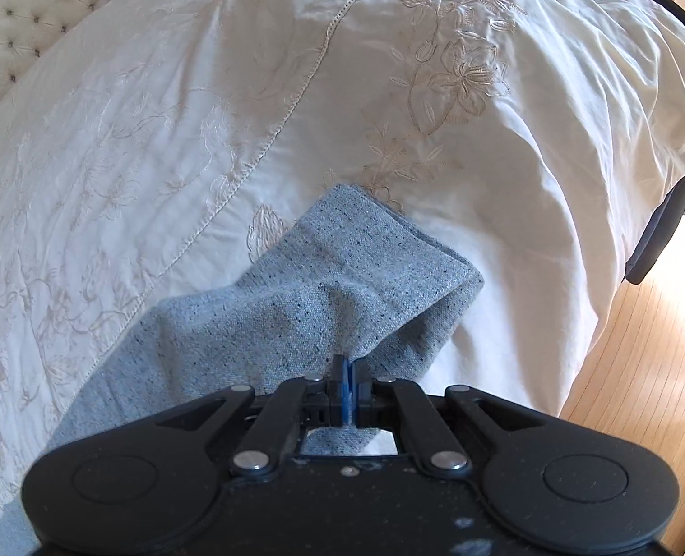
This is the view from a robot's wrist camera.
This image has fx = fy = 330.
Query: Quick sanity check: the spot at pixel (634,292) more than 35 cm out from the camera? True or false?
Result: True
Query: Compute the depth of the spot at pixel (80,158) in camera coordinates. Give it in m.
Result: Roughly 0.405 m
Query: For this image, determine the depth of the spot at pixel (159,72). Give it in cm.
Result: Roughly 43.4 cm
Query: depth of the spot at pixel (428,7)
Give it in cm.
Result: Roughly 21.9 cm
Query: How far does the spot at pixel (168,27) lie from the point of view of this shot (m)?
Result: Roughly 0.517 m
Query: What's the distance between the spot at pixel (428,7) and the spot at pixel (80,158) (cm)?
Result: Roughly 54.5 cm
